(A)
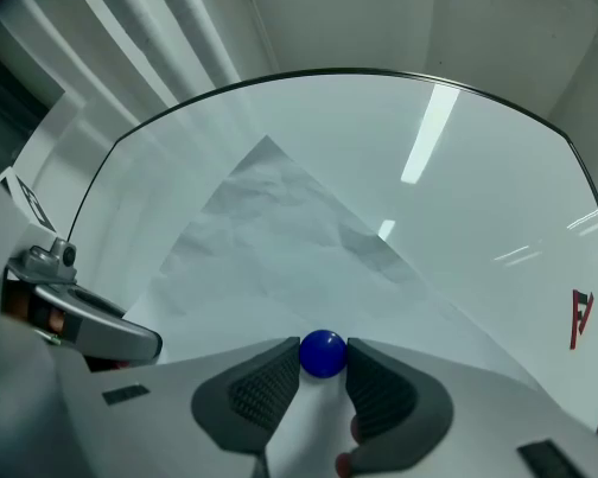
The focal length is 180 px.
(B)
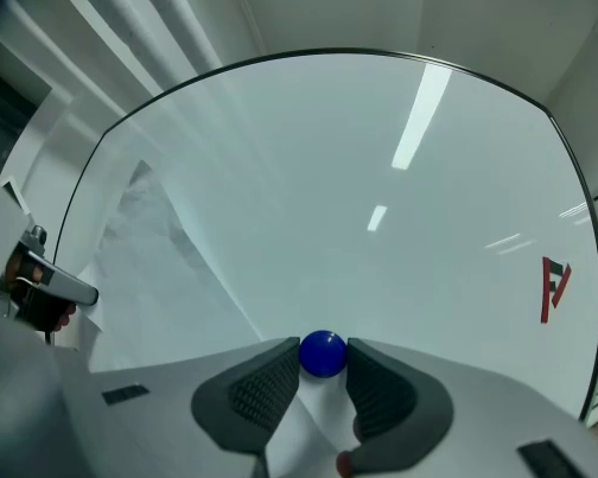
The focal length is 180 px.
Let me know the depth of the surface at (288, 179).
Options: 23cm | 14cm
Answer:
14cm
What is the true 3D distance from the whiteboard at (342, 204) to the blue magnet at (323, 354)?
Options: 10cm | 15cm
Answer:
10cm
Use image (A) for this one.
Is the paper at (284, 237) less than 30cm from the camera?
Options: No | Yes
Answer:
Yes
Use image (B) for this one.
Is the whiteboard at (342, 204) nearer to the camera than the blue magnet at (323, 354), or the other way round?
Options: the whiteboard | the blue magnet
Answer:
the blue magnet
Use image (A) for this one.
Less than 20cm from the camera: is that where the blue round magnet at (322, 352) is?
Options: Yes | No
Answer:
Yes
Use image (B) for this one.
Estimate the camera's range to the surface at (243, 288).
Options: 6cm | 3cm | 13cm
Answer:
13cm
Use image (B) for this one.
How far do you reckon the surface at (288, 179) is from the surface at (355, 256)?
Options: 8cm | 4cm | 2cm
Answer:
8cm
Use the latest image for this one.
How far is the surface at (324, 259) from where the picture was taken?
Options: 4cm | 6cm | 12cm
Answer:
12cm
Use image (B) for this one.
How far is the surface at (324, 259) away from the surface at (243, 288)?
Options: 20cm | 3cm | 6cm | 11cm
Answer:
6cm
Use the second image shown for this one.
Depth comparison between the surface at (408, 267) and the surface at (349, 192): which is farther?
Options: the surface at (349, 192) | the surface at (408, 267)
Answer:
the surface at (349, 192)
